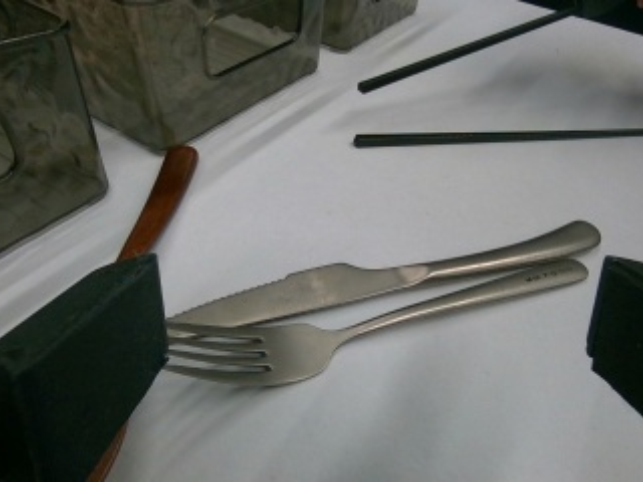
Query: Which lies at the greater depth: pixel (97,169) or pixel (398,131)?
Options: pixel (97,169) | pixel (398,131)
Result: pixel (398,131)
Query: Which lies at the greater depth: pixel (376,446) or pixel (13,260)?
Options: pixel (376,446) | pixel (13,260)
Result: pixel (13,260)
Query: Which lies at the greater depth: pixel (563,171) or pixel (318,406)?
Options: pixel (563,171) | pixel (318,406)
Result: pixel (563,171)
